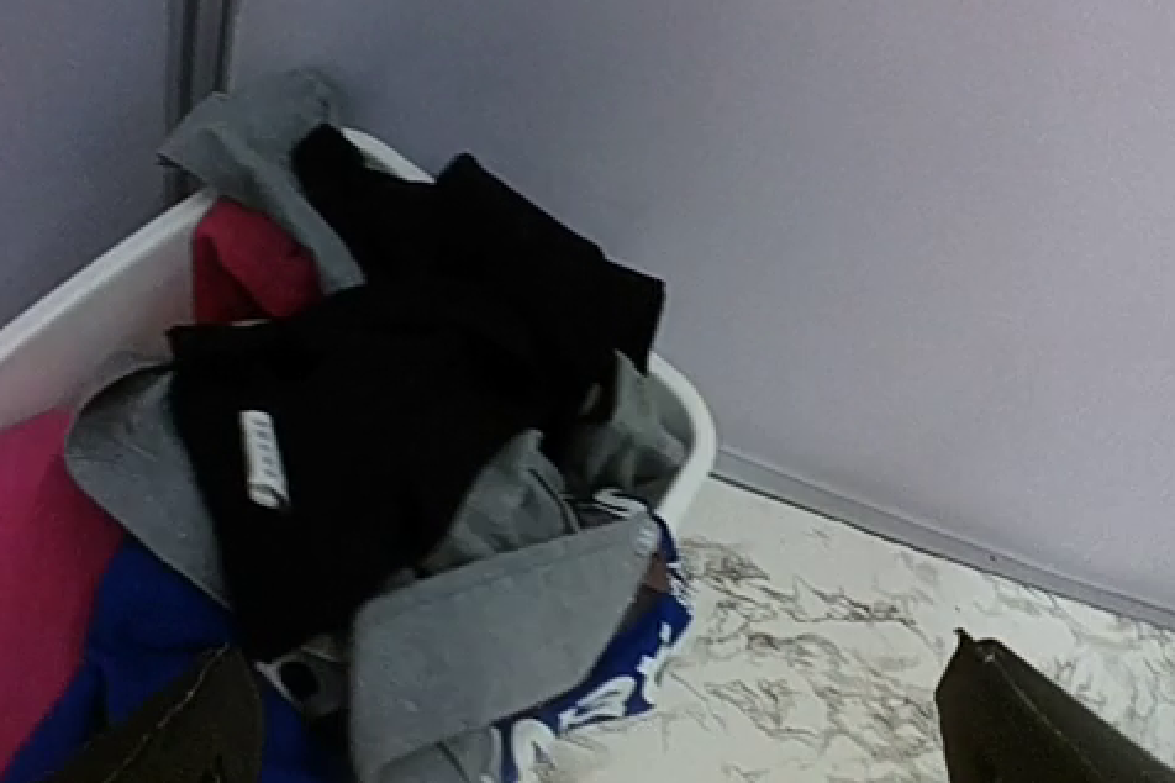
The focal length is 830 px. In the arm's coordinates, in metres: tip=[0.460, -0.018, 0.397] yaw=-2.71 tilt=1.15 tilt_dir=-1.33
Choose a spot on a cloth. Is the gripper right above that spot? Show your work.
Cloth: pixel (25, 547)
Going straight down, the gripper lands at: (421, 769)
Gap right in the image ~ -0.139 m
Gap up in the image ~ 0.063 m
Image right, in the arm's axes = (cos(yaw), sin(yaw)) = (cos(-2.71), sin(-2.71)) = (-0.908, -0.418)
Image up, in the arm's axes = (-sin(yaw), cos(yaw)) = (0.418, -0.908)
Move = gap right * image right + gap up * image up = -0.139 * (-0.908, -0.418) + 0.063 * (0.418, -0.908) = (0.153, 0.001) m
Target = tip + move = (0.460, -0.018) + (0.153, 0.001) = (0.613, -0.017) m
Distance to move = sqrt(0.153**2 + 0.001**2) = 0.153 m
Lined up (within 0.02 m)? 0.153 >= 0.02, so no
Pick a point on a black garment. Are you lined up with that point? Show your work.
Black garment: pixel (393, 386)
Going straight down, the gripper lands at: (421, 769)
Gap right in the image ~ -0.014 m
Gap up in the image ~ 0.120 m
Image right, in the arm's axes = (cos(yaw), sin(yaw)) = (cos(-2.71), sin(-2.71)) = (-0.908, -0.418)
Image up, in the arm's axes = (-sin(yaw), cos(yaw)) = (0.418, -0.908)
Move = gap right * image right + gap up * image up = -0.014 * (-0.908, -0.418) + 0.120 * (0.418, -0.908) = (0.063, -0.103) m
Target = tip + move = (0.460, -0.018) + (0.063, -0.103) = (0.523, -0.121) m
Distance to move = sqrt(0.063**2 + (-0.103)**2) = 0.121 m
Lined up (within 0.02 m)? 0.121 >= 0.02, so no
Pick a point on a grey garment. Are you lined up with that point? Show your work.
Grey garment: pixel (470, 645)
Going straight down, the gripper lands at: (421, 769)
Gap right in the image ~ 0.014 m
Gap up in the image ~ 0.037 m
Image right, in the arm's axes = (cos(yaw), sin(yaw)) = (cos(-2.71), sin(-2.71)) = (-0.908, -0.418)
Image up, in the arm's axes = (-sin(yaw), cos(yaw)) = (0.418, -0.908)
Move = gap right * image right + gap up * image up = 0.014 * (-0.908, -0.418) + 0.037 * (0.418, -0.908) = (0.003, -0.039) m
Target = tip + move = (0.460, -0.018) + (0.003, -0.039) = (0.463, -0.057) m
Distance to move = sqrt(0.003**2 + (-0.039)**2) = 0.039 m
Lined up (within 0.02 m)? 0.039 >= 0.02, so no
